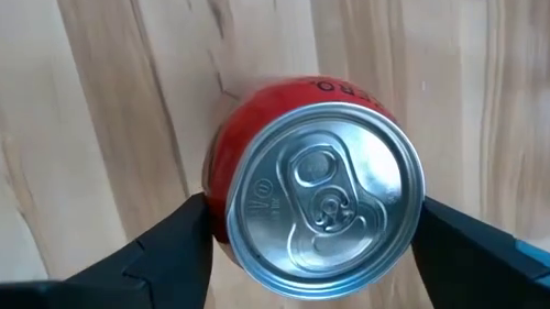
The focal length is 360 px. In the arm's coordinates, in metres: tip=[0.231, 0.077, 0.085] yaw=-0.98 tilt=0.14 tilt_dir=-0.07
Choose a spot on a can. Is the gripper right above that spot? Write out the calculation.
Can: at (315, 174)
Where the gripper would land: (320, 208)
Offset right in the picture ~ -0.005 m
Offset up in the picture ~ 0.017 m
Picture right, in the arm's axes = (cos(yaw), sin(yaw)) = (cos(-0.98), sin(-0.98)) = (0.557, -0.830)
Picture up, in the arm's axes = (-sin(yaw), cos(yaw)) = (0.830, 0.557)
Move = offset right * picture right + offset up * picture up = -0.005 * (0.557, -0.830) + 0.017 * (0.830, 0.557) = (0.011, 0.014) m
New position = tip + move = (0.231, 0.077) + (0.011, 0.014) = (0.242, 0.091) m
Length of the move = sqrt(0.011**2 + 0.014**2) = 0.018 m
Lined up (within 0.02 m)? 0.018 < 0.02, so yes
